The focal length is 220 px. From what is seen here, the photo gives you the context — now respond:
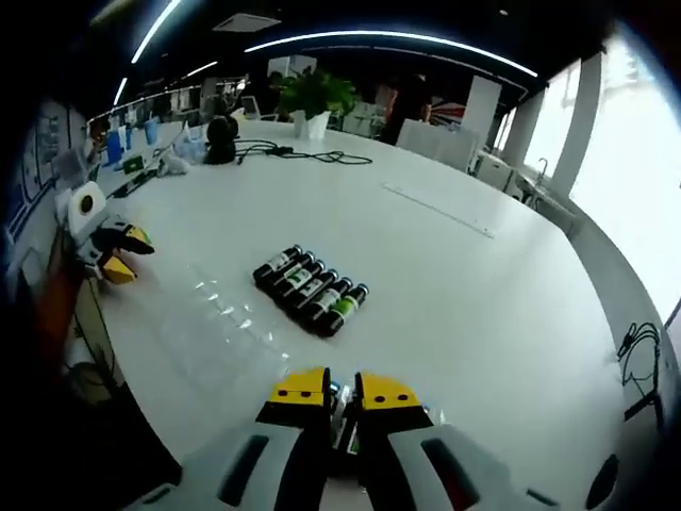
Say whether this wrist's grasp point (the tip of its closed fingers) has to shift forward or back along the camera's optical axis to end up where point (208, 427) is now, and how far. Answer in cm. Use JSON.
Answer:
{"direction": "back", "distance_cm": 1.8}

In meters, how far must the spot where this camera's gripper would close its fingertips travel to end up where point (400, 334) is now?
0.097

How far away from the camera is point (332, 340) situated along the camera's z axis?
0.198 metres

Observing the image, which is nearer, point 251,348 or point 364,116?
point 251,348

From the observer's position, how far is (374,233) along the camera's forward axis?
34.6 centimetres

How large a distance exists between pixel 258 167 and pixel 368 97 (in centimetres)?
558.6

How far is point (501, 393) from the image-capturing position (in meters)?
0.166

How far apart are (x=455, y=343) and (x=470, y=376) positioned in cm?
4.2

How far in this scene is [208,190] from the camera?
38.3cm

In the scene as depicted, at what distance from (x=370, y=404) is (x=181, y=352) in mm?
182

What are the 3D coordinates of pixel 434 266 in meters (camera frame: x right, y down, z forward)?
(0.121, 0.009, 0.309)

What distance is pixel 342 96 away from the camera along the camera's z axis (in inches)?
27.41

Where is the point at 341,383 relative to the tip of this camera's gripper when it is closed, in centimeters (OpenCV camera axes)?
(-2.0, 4.8, 3.9)

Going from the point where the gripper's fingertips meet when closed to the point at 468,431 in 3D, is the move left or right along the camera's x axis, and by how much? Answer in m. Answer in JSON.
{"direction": "right", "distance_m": 0.095}

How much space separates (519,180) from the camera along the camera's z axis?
1.731 meters

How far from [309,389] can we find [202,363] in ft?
0.449

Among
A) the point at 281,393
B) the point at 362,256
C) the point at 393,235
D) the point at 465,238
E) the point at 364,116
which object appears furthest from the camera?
the point at 364,116

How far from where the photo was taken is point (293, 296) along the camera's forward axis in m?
0.212

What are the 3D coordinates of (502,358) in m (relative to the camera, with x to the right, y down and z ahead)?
(0.178, 0.115, 0.200)

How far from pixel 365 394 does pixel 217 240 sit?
0.938 ft

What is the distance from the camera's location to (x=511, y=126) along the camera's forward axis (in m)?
3.502

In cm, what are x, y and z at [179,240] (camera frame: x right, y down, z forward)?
(-25.3, -3.0, 25.8)

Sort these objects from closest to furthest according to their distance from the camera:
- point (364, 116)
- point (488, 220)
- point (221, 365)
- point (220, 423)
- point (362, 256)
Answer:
1. point (220, 423)
2. point (221, 365)
3. point (362, 256)
4. point (488, 220)
5. point (364, 116)

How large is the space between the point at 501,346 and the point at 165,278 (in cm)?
42.0

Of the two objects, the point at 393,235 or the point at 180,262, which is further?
the point at 393,235

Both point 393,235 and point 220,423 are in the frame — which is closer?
point 220,423

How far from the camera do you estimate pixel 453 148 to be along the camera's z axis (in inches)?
42.42
